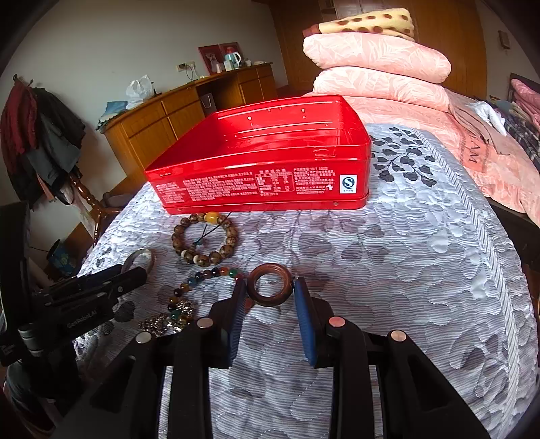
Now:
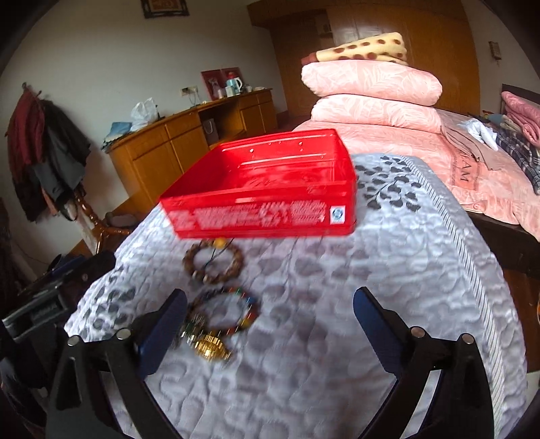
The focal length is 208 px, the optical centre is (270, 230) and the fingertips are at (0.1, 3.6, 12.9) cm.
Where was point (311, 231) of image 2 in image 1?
[317, 203]
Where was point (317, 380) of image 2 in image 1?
[324, 383]
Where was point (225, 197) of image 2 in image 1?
[217, 164]
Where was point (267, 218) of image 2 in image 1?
[265, 188]
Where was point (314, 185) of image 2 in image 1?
[322, 147]
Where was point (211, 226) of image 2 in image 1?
[202, 197]
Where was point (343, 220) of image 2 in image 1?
[354, 191]
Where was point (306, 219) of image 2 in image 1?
[311, 189]
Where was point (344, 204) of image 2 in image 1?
[356, 172]
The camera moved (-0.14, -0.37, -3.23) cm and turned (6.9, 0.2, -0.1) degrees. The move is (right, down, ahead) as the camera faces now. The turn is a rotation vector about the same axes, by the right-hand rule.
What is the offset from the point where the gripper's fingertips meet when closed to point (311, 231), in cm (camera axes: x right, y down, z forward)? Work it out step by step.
Same point in image 1: (317, 203)
Lens distortion: small
Corrected for the turn = (317, 203) rotated by (-6.9, -0.2, 0.1) degrees = (316, 228)
Shift in x = 316 - 311 = 5 px, too small to triangulate
Estimated depth ~ 22.9 cm
Right of the camera = (x - centre x) * depth / focal length = (311 - 270) * 22.9 / 208 = 4.5 cm
Down from the camera = (y - centre y) * depth / focal length = (231 - 230) * 22.9 / 208 = 0.1 cm
From the fingertips = (right, down, depth) - fingertips = (4.5, 0.1, 22.9) - (0.1, 3.6, 12.9) = (4.4, -3.5, 10.0) cm
Would the fingertips close on that exact spot? no
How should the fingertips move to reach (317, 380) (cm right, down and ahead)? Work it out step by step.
Same point in image 1: (324, 383)
Lens distortion: large, but it mostly cancels out here
Corrected for the turn = (324, 383) rotated by (-6.9, -0.2, 0.1) degrees = (329, 426)
Shift in y = 426 - 380 = 46 px
Pixels from centre = 426 - 230 = 196 px
Depth = (focal length * move down - pixels from centre * move ahead) / shift = (208 * (-0.37) - 196 * (-3.23)) / 46 = (-76.96 - (-633.08)) / 46 = 556.12 / 46 = 12.1 cm
Right of the camera ~ 3.5 cm
Down from the camera ~ 11.0 cm
From the fingertips = (right, down, depth) - fingertips = (3.5, 11.0, 12.1) - (0.1, 3.6, 12.9) = (3.4, 7.4, -0.8) cm
Would the fingertips close on that exact spot? no
